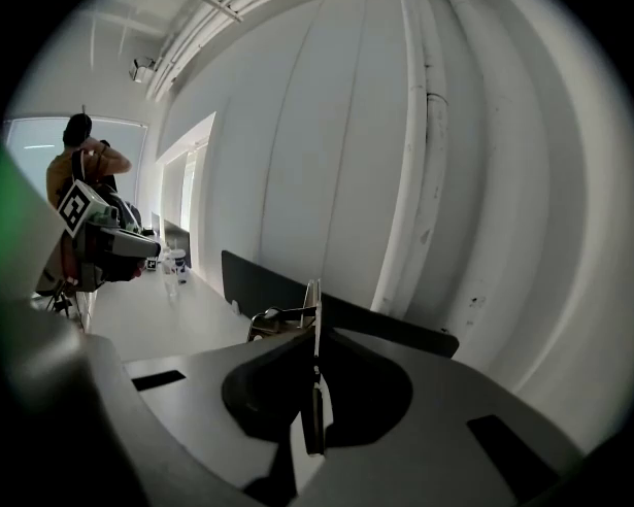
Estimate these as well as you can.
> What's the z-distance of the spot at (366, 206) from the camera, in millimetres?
approx. 434 mm
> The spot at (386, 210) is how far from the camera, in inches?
approx. 16.2 in
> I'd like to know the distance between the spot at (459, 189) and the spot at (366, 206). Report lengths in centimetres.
approx. 25.6 cm
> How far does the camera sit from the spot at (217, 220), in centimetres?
approx. 77.4 cm
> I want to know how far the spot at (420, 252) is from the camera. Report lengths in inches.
approx. 12.6 in
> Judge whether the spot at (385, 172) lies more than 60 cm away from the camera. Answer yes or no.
no
